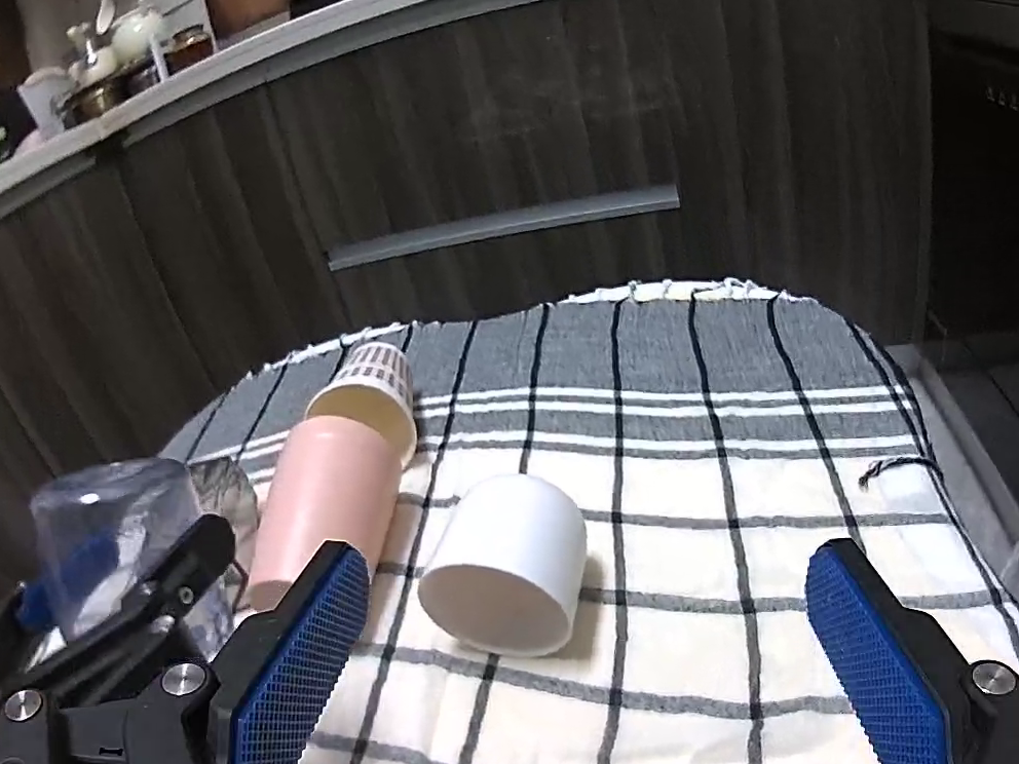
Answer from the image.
**Hey, how wide's the short white cup at (500, 586)?
[a] 11 cm
[b] 6 cm**
[b] 6 cm

**How far does the camera sit from the pink cup at (334, 485)?
[a] 31 cm
[b] 65 cm**
[a] 31 cm

**Can you estimate how far the short white cup at (500, 586) is from the pink cup at (334, 485)?
[a] 12 cm
[b] 4 cm
[c] 7 cm
[d] 3 cm**
[a] 12 cm

